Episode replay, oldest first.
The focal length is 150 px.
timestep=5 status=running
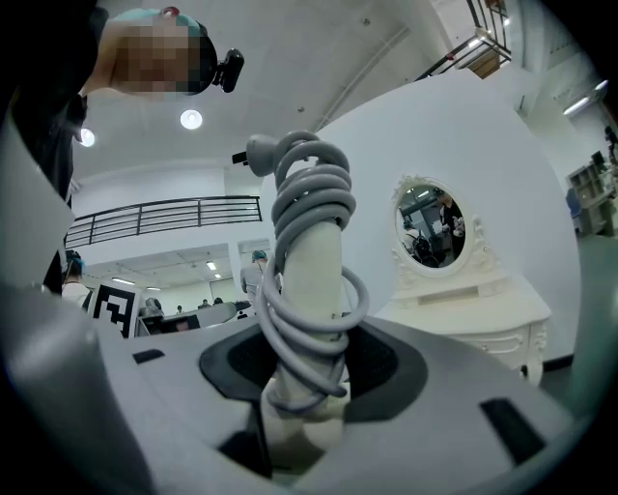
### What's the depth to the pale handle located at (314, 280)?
I'd estimate 0.08 m.

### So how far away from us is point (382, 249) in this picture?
1.12 m from the camera.

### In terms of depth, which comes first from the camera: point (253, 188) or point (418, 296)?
It looks like point (418, 296) is nearer.

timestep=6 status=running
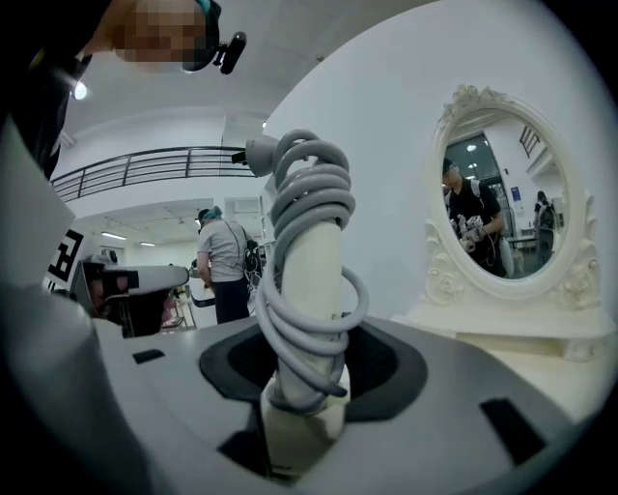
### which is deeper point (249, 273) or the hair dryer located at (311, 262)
Point (249, 273) is deeper.

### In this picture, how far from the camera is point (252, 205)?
About 3.50 m from the camera.

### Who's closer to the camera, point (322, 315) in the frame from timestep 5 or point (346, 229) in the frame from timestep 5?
Point (322, 315) in the frame from timestep 5 is closer to the camera.

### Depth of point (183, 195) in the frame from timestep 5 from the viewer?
The camera is 3.05 m from point (183, 195) in the frame from timestep 5.

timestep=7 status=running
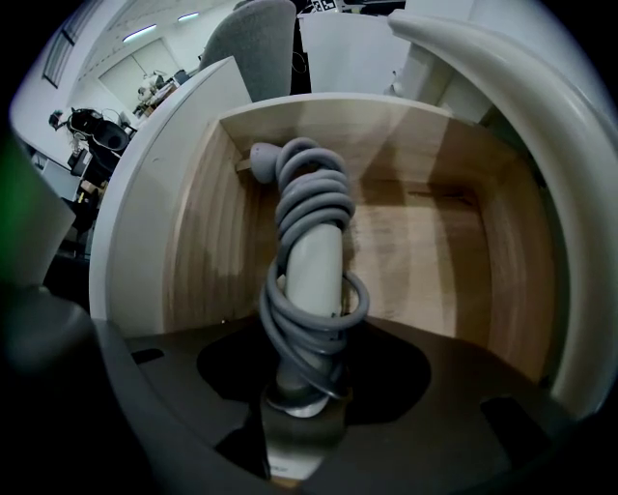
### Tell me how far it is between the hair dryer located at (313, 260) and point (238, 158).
About 0.09 m apart.

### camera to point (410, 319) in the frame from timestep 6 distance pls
Somewhere near 0.42 m.

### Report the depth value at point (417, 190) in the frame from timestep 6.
About 0.50 m from the camera.

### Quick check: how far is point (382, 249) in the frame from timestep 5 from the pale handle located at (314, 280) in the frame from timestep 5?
The distance is about 1.18 m.

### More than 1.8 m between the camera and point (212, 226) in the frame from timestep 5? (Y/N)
Y

